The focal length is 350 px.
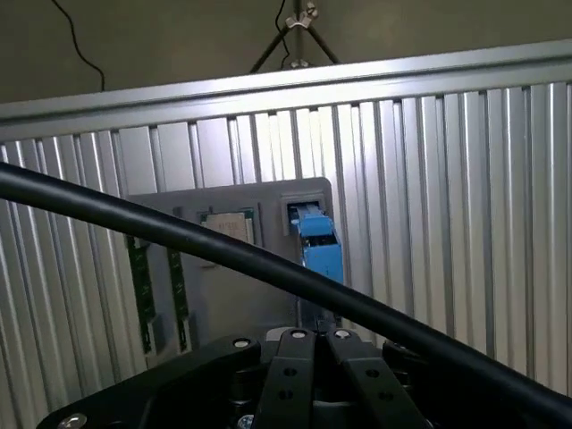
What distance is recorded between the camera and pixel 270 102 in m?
0.340

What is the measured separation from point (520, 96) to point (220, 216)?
0.308 metres

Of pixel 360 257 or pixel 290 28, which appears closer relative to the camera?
pixel 360 257

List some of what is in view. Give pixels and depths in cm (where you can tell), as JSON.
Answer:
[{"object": "black cable", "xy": [180, 234]}, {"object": "grey holder", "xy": [258, 294], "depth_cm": 35.3}]

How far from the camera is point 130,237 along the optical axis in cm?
32.6

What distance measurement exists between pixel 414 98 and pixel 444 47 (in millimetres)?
994

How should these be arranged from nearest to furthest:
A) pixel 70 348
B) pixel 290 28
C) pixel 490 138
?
pixel 490 138
pixel 70 348
pixel 290 28

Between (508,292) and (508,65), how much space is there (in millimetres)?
222

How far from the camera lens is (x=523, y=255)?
13.65 inches

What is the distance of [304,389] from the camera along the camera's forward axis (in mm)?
80

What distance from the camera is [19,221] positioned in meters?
0.364

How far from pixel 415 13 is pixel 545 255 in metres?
1.067

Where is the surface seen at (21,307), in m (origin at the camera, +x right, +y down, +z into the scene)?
(-0.287, 0.096, 0.376)

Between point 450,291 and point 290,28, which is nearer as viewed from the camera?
point 450,291

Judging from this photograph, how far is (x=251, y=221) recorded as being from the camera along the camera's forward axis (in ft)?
1.084

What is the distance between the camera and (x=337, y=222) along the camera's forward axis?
0.349 m

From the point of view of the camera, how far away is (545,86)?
330mm

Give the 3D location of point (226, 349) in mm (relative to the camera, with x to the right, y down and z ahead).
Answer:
(-17, 38, 102)
